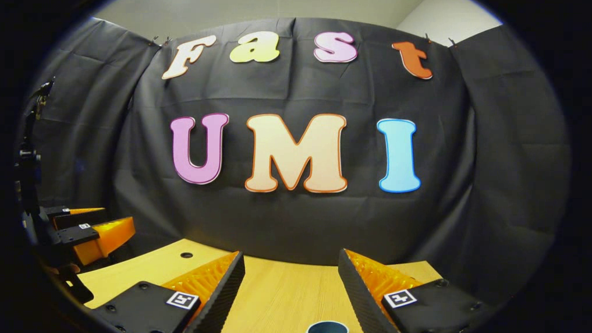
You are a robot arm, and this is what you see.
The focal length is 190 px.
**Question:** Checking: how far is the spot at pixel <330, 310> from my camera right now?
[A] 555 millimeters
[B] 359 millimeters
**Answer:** B

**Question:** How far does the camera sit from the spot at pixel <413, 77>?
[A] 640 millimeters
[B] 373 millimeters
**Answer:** A

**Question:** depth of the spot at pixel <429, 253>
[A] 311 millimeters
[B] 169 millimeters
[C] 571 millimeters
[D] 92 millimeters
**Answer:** C

